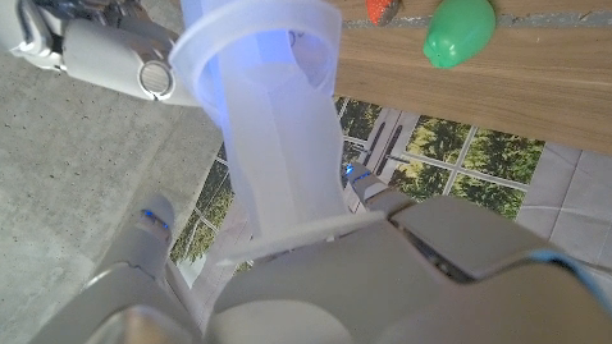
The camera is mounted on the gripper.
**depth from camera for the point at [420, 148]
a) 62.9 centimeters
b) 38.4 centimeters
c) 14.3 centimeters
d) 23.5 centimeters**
a)

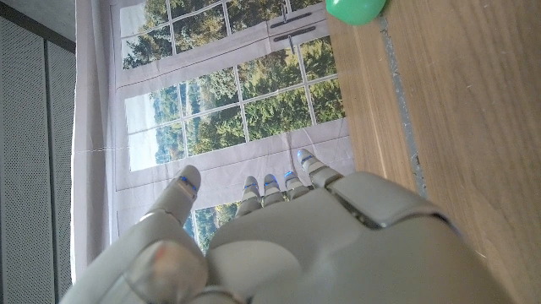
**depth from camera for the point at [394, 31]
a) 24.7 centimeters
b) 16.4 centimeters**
a)

